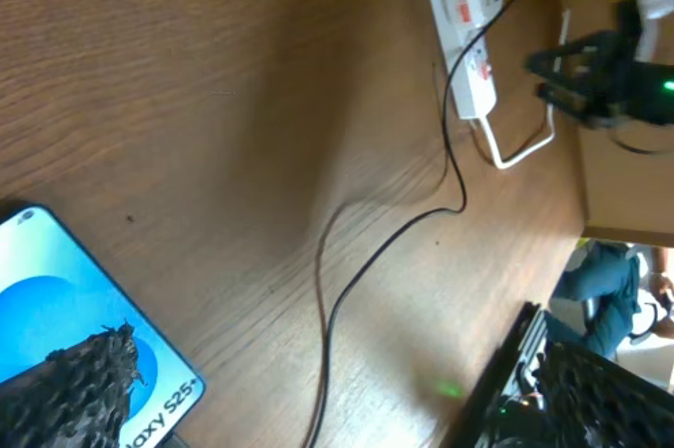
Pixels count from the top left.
### How far across, left or right, is the phone from the jaws? Round it.
16 centimeters left.

### At what distance from the camera does the phone appear? Round it.
21 centimeters.

